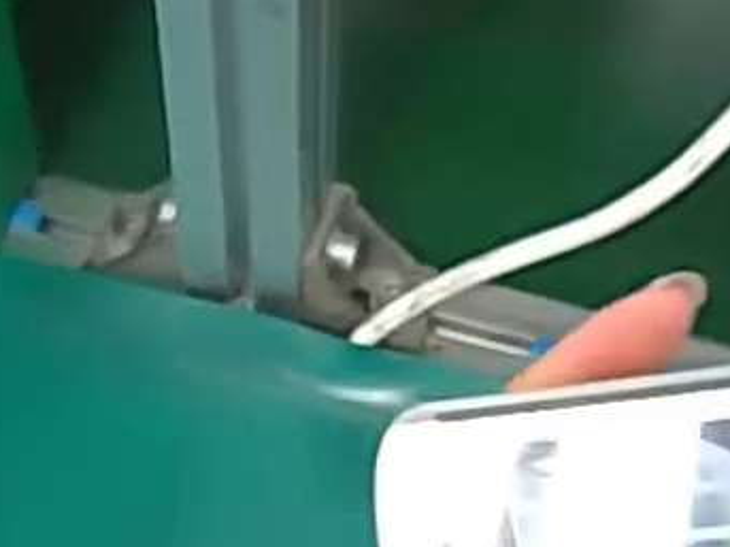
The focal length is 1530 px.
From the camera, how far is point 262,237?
1.525ft

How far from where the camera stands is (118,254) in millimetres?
507

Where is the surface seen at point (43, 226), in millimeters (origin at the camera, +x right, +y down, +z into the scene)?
(-113, -17, 532)

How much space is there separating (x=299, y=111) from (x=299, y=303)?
0.259ft

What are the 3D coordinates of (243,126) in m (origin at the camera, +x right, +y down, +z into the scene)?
(-0.035, -0.042, 0.431)

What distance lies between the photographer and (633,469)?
251 millimetres

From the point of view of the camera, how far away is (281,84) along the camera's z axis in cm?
40.9

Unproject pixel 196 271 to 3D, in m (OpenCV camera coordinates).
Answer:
(-0.054, -0.001, 0.488)

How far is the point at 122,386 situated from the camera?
0.849m

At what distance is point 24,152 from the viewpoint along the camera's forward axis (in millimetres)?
519

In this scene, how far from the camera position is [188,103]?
1.403 ft

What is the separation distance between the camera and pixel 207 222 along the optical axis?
1.538 ft

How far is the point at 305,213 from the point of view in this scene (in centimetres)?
46.8
